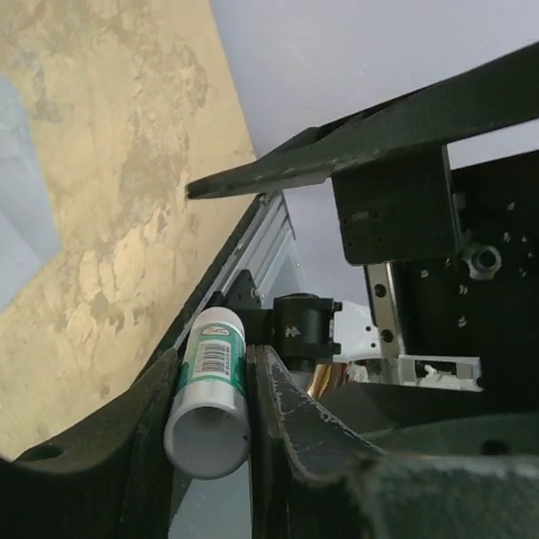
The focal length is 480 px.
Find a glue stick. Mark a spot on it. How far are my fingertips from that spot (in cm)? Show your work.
Where the fingertips would meet: pixel (221, 353), depth ~ 14.8 cm
Glue stick: pixel (209, 427), depth ~ 10.7 cm
Forward = object depth - fingertip depth = 10.7 - 14.8 = -4.1 cm
Right of the fingertips ~ -0.1 cm
Down from the fingertips ~ 1.0 cm
Total distance = sqrt(forward**2 + right**2 + down**2) = sqrt((-4.1)**2 + (-0.1)**2 + 1.0**2) = 4.2 cm
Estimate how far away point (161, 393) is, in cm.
10.8
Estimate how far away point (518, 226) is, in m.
0.17
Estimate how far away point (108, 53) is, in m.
0.45
